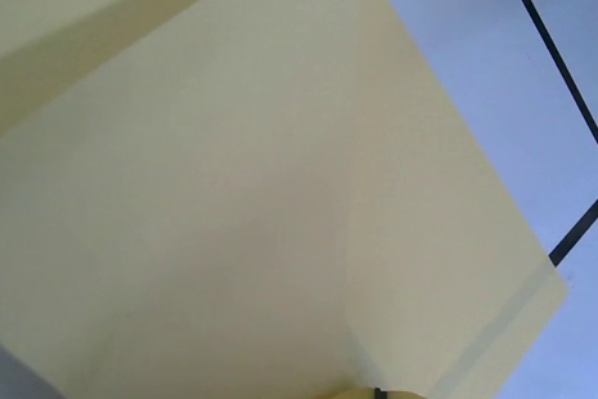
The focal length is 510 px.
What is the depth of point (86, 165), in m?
0.079
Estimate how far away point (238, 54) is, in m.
0.094
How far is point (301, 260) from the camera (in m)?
0.095
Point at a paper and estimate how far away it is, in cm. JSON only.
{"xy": [253, 222], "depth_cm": 9.1}
